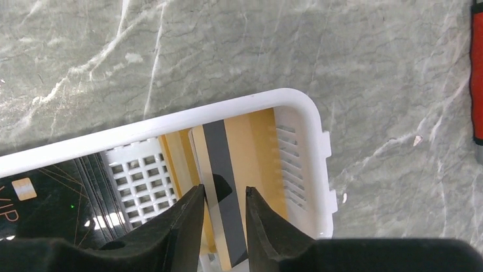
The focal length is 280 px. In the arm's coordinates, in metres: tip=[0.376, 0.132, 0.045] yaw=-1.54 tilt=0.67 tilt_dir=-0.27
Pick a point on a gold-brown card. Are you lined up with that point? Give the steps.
Gold-brown card: at (249, 164)
Spot straight below the gripper: (217, 181)
Offset right in the image ≈ 0.021 m
Offset up in the image ≈ 0.006 m
Image right, in the arm's axes = (cos(yaw), sin(yaw)) = (cos(-1.54), sin(-1.54)) = (0.031, -1.000)
Image up, in the arm's axes = (-sin(yaw), cos(yaw)) = (1.000, 0.031)
Move = offset right × image right + offset up × image up = 0.021 × (0.031, -1.000) + 0.006 × (1.000, 0.031) = (0.007, -0.021) m
Target = tip + move = (0.376, 0.132) + (0.007, -0.021) = (0.383, 0.111) m
Length of the move = √(0.007² + (-0.021)²) = 0.022 m
Lined up (within 0.02 m)? 0.022 ≥ 0.02, so no
